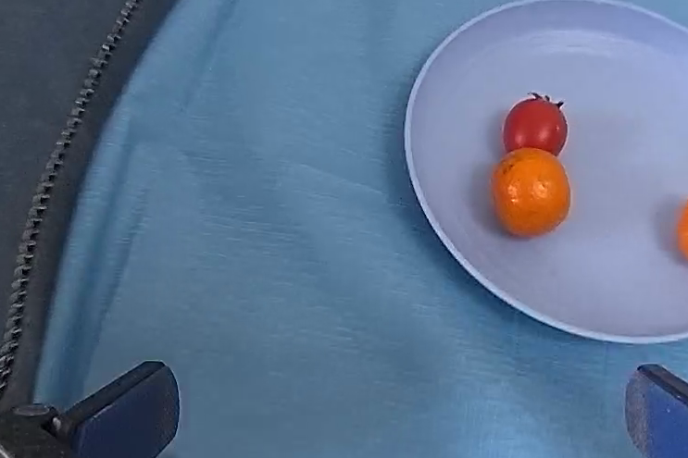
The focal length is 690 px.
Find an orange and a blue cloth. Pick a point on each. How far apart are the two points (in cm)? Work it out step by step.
Orange: at (531, 184), depth ≈ 28.5 cm
Blue cloth: at (371, 410), depth ≈ 26.3 cm
Difference across the image ≈ 11.1 cm
Depth difference = 28.5 - 26.3 = 2.2 cm
Straight-line distance = sqrt(difference across the image^2 + depth difference^2) = sqrt(11.1^2 + 2.2^2) = 11.3 cm
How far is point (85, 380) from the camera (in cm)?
25.3
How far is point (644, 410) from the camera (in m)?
0.127
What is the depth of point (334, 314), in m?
0.281
